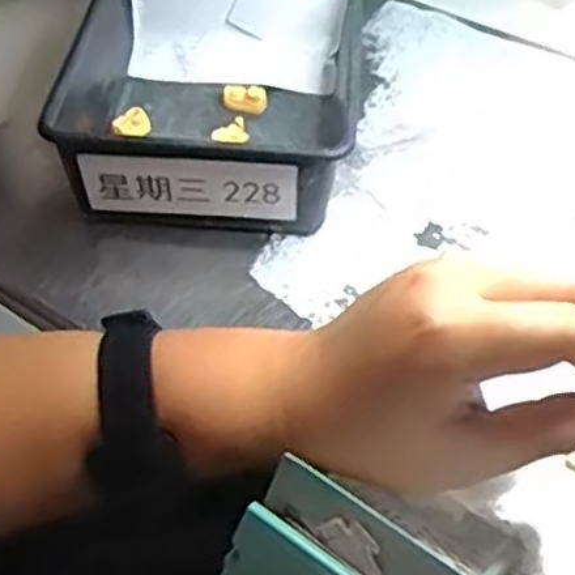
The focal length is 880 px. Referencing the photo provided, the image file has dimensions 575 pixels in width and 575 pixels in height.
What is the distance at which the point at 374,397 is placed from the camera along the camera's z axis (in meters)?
0.316

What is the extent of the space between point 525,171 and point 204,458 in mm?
277

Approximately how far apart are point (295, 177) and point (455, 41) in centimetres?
24.5

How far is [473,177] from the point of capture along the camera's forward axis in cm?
51.9

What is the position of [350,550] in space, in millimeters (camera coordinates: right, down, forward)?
(21, 86, 290)

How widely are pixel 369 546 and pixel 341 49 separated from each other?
0.360 metres

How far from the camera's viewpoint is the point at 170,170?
44.6 centimetres

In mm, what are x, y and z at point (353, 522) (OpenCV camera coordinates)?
(21, 77, 291)

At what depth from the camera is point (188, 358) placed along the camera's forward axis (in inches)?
13.89

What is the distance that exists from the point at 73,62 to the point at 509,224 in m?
0.254

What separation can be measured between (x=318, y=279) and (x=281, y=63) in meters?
0.181

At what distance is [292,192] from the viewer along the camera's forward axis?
45.2 centimetres

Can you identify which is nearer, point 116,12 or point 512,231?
point 512,231

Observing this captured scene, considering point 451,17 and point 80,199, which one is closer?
point 80,199

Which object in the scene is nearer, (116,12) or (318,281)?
(318,281)

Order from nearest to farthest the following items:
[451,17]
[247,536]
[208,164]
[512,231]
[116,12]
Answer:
1. [247,536]
2. [208,164]
3. [512,231]
4. [116,12]
5. [451,17]

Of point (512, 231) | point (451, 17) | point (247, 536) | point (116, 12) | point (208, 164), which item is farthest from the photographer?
point (451, 17)

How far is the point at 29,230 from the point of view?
485mm

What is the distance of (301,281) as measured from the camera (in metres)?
0.457

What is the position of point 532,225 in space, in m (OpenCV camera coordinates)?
(0.134, -0.034, 0.491)

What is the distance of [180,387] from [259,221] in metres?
0.149

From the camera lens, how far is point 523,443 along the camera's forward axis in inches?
12.41

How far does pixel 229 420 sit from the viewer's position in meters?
0.339
